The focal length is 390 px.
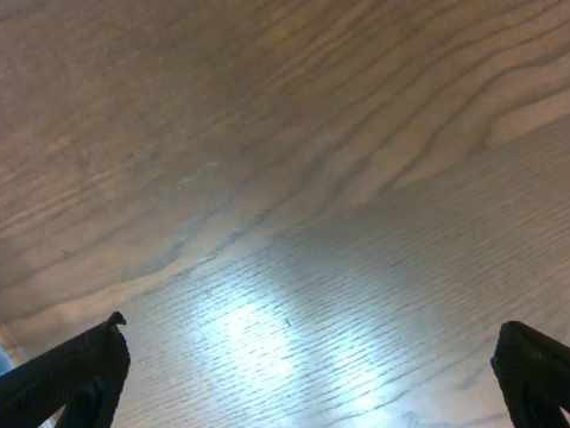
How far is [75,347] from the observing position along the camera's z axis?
81 millimetres

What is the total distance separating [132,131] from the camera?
25.3 centimetres

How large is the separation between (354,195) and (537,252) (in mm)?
144

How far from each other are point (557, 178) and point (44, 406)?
304 millimetres

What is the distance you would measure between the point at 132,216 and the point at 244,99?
11.0cm

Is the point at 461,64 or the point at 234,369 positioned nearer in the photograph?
the point at 461,64

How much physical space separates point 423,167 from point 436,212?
34 mm

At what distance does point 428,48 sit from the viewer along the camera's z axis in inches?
9.28

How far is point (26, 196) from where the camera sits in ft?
0.87

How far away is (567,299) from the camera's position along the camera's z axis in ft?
0.92

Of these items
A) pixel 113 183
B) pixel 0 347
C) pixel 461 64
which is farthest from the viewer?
pixel 0 347

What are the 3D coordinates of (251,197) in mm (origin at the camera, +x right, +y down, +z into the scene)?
(-22, -11, 263)

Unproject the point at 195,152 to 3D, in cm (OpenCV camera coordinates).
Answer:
(-5.8, -4.0, 25.6)

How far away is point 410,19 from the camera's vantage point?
0.760 feet

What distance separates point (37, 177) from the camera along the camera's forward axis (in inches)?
10.31

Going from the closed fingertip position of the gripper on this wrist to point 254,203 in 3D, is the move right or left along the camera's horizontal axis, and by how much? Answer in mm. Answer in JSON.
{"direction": "left", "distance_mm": 26}

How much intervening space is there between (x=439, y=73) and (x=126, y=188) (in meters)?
0.22

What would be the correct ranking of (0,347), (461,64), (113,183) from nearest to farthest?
(461,64), (113,183), (0,347)

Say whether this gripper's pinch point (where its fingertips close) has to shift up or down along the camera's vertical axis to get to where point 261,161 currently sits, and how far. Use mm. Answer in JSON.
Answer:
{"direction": "up", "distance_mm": 69}

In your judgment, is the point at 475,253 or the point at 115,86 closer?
the point at 115,86

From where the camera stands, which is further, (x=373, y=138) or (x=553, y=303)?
(x=553, y=303)

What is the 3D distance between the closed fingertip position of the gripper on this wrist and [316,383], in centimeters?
23.1

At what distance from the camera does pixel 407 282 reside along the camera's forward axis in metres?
0.28

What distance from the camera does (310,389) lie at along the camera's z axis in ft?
1.00

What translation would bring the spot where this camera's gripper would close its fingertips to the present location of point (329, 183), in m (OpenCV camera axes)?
(0.025, -0.055, 0.165)

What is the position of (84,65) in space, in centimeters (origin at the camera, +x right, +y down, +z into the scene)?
(-12.3, -9.1, 24.3)

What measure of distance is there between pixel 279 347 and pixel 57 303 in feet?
0.54
